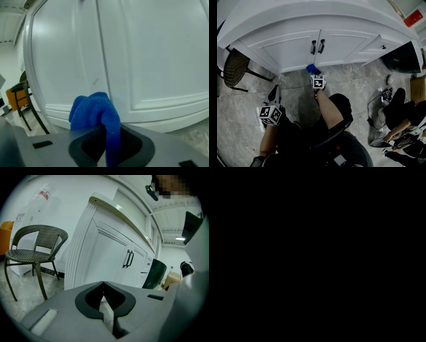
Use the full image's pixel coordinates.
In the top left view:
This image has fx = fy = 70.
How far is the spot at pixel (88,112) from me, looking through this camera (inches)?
Looks like 3.5 inches.
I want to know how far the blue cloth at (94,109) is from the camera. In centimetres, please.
I'd estimate 8.8 centimetres.
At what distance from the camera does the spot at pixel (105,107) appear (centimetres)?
About 8.5 centimetres from the camera.
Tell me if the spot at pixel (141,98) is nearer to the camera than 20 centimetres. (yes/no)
yes
